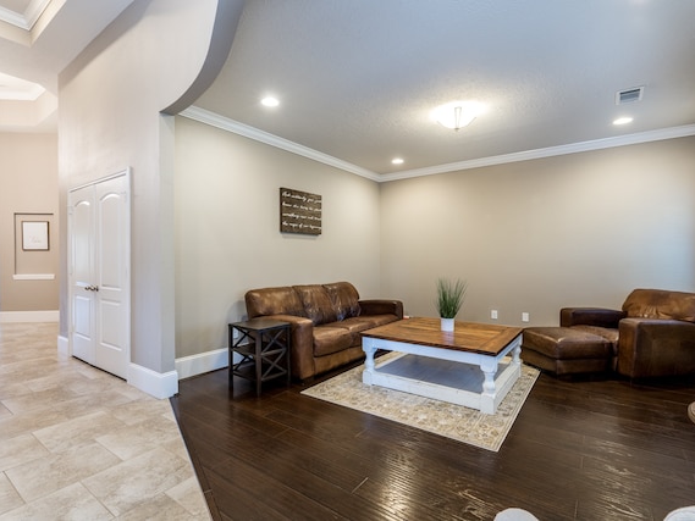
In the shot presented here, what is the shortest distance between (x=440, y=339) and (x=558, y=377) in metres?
1.46

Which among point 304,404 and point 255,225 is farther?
point 255,225

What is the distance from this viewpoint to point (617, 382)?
3669 mm

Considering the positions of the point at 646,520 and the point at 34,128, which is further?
the point at 34,128

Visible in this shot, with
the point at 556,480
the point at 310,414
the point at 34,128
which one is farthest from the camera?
the point at 34,128

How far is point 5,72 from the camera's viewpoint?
405 centimetres

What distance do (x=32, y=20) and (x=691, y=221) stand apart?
25.1 feet

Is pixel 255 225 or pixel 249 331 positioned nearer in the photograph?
pixel 249 331

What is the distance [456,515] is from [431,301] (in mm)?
4640

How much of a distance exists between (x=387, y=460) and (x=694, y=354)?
11.1 feet

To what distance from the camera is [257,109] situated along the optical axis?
12.5ft

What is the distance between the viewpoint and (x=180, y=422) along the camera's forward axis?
263 centimetres

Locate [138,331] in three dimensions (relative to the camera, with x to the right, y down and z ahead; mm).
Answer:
(-1950, 660, 3252)

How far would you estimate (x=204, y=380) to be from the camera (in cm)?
357

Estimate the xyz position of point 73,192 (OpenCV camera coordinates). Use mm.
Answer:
(-3197, -798, 4038)

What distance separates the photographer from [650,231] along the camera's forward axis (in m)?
4.73

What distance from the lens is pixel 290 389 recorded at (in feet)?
11.0

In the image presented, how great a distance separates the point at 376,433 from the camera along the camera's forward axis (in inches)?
99.7

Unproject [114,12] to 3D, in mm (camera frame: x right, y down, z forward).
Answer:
(-2212, -2346, 3294)

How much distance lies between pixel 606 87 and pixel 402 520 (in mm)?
3943

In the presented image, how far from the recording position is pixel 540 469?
2134 millimetres

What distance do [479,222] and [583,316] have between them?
6.57ft

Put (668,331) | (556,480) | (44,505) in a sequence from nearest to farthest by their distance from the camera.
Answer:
(44,505) < (556,480) < (668,331)
